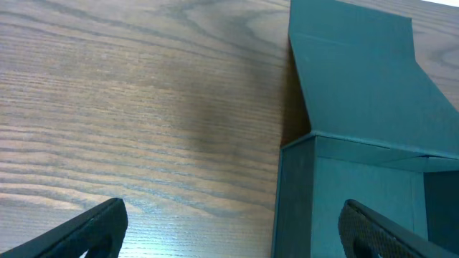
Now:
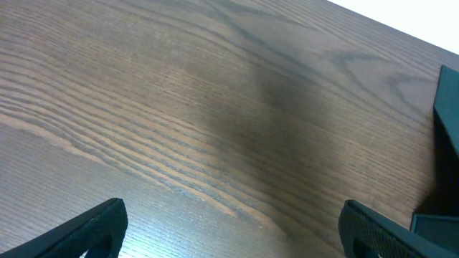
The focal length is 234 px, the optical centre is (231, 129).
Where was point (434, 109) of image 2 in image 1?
[289, 38]
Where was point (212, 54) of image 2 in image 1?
[21, 40]
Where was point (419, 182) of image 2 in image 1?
[279, 116]
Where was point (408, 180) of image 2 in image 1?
[270, 118]
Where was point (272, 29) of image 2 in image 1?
out of view
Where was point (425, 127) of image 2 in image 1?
[281, 59]
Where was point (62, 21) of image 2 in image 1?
out of view
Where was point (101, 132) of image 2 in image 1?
out of view
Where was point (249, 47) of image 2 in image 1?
[67, 22]
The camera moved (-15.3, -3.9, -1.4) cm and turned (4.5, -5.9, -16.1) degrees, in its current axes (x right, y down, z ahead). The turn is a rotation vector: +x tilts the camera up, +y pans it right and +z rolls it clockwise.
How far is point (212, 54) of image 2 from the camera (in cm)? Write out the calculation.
Same point in image 1: (21, 40)
Lens distortion: small
Corrected for the turn = (21, 40) rotated by (-4.5, 5.9, 16.1) degrees = (93, 21)
Disparity in x = 93 − 212 = -119 px
Pixels from centre = 93 − 231 = -138 px
Depth = (focal length × move right − pixels from centre × move ahead) / disparity = (234 × (-15.3) − (-138) × (-1.4)) / (-119) = (-3580.2 − 193.2) / (-119) = -3773.4 / (-119) = 31.7 cm
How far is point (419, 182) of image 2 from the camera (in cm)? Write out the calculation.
Same point in image 1: (279, 116)
Lens distortion: small
Corrected for the turn = (279, 116) rotated by (-4.5, 5.9, 16.1) degrees = (304, 152)
Disparity in x = 304 − 419 = -115 px
Pixels from centre = 304 − 231 = 73 px
Depth = (focal length × move right − pixels from centre × move ahead) / disparity = (234 × (-15.3) − 73 × (-1.4)) / (-115) = (-3580.2 − (-102.2)) / (-115) = -3478 / (-115) = 30.2 cm
